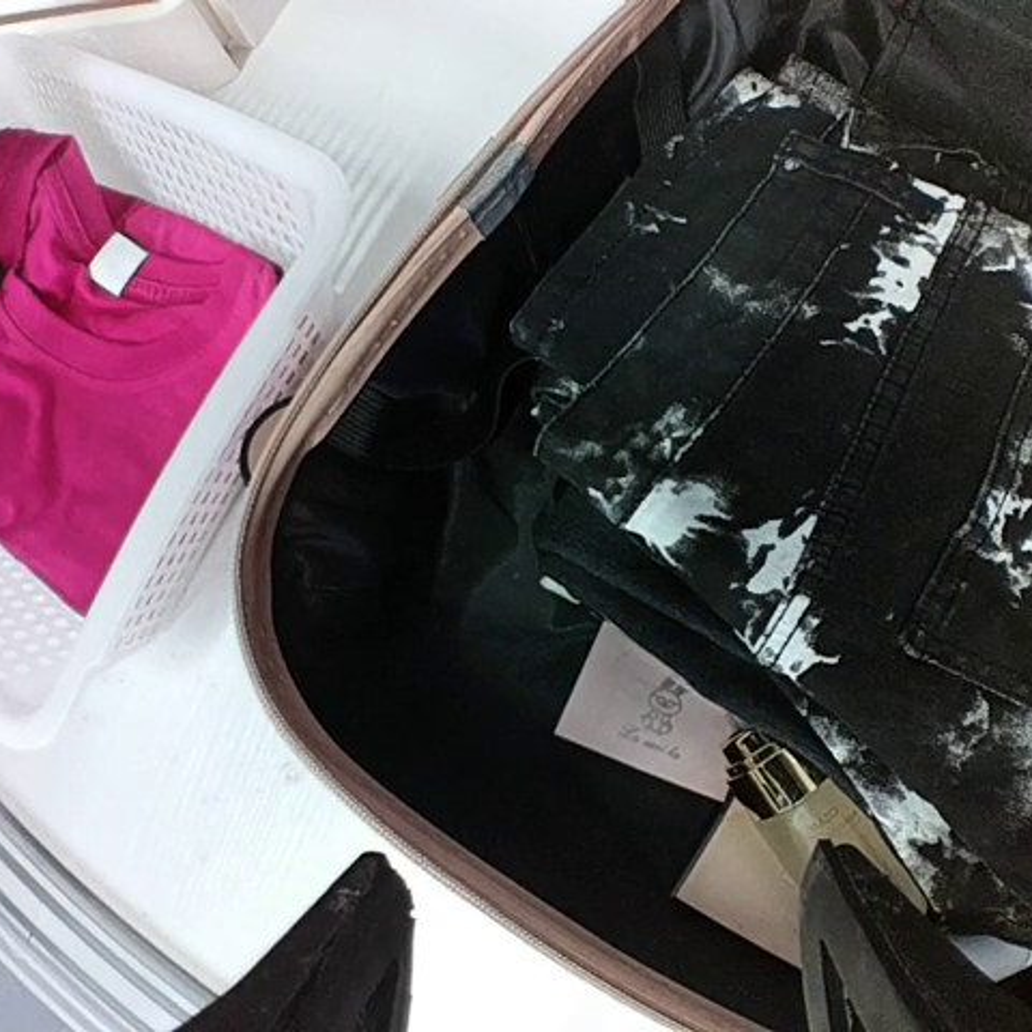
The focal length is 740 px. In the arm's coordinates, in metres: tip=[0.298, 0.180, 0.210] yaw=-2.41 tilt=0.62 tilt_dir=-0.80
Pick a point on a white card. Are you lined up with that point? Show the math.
White card: at (641, 699)
Spot straight below the gripper: (620, 729)
Gap right in the picture ≈ 0.008 m
Gap up in the picture ≈ 0.012 m
Picture right, in the arm's axes = (cos(yaw), sin(yaw)) = (cos(-2.41), sin(-2.41)) = (-0.744, -0.668)
Picture up, in the arm's axes = (-sin(yaw), cos(yaw)) = (0.668, -0.744)
Move = gap right × picture right + gap up × picture up = 0.008 × (-0.744, -0.668) + 0.012 × (0.668, -0.744) = (0.002, -0.014) m
Target = tip + move = (0.298, 0.180) + (0.002, -0.014) = (0.300, 0.166) m
Distance to move = √(0.002² + (-0.014)²) = 0.014 m
Lined up (within 0.02 m)? 0.014 < 0.02, so yes
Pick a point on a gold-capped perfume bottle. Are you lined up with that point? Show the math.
Gold-capped perfume bottle: at (781, 828)
Spot straight below the gripper: (620, 729)
Gap right in the picture ≈ 0.056 m
Gap up in the picture ≈ -0.033 m
Picture right, in the arm's axes = (cos(yaw), sin(yaw)) = (cos(-2.41), sin(-2.41)) = (-0.744, -0.668)
Picture up, in the arm's axes = (-sin(yaw), cos(yaw)) = (0.668, -0.744)
Move = gap right × picture right + gap up × picture up = 0.056 × (-0.744, -0.668) + (-0.033) × (0.668, -0.744) = (-0.064, -0.013) m
Target = tip + move = (0.298, 0.180) + (-0.064, -0.013) = (0.234, 0.167) m
Distance to move = √((-0.064)² + (-0.013)²) = 0.065 m
Lined up (within 0.02 m)? 0.065 ≥ 0.02, so no
